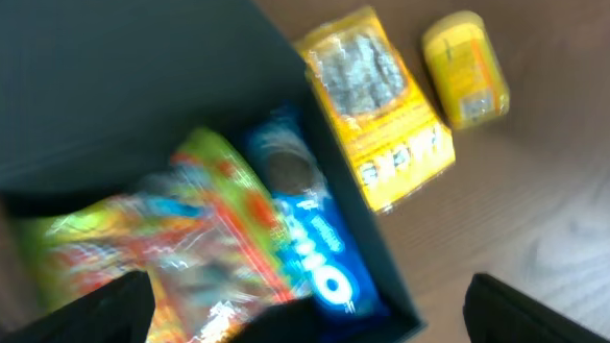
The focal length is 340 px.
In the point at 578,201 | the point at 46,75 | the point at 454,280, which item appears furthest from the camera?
the point at 578,201

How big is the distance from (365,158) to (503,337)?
22.2 centimetres

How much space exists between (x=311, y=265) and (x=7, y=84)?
0.224 meters

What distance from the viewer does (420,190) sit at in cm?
33.1

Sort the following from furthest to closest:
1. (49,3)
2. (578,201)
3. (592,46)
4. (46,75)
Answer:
(592,46), (578,201), (49,3), (46,75)

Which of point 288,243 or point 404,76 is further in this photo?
point 404,76

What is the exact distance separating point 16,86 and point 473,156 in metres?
0.387

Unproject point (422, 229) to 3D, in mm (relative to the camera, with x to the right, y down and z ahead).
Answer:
(113, 56, 323)

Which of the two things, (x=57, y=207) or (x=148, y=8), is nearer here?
(x=57, y=207)

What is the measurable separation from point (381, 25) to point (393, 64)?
7.3 centimetres

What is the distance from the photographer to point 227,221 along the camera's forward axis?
243 mm

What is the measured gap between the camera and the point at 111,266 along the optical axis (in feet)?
0.722

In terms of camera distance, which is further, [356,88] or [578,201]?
[578,201]

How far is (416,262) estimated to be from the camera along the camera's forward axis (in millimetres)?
315

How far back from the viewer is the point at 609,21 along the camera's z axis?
0.466m

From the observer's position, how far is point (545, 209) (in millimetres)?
370

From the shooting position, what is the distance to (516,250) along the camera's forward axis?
34.9 cm

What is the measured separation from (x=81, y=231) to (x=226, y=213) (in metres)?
0.092

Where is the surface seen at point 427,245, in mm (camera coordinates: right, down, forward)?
(116, 70, 321)

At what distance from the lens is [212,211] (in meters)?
0.242

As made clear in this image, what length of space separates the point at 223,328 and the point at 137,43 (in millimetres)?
208

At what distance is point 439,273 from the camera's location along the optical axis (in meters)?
0.319

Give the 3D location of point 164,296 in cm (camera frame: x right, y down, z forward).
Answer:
(-9.4, 8.4, 22.6)
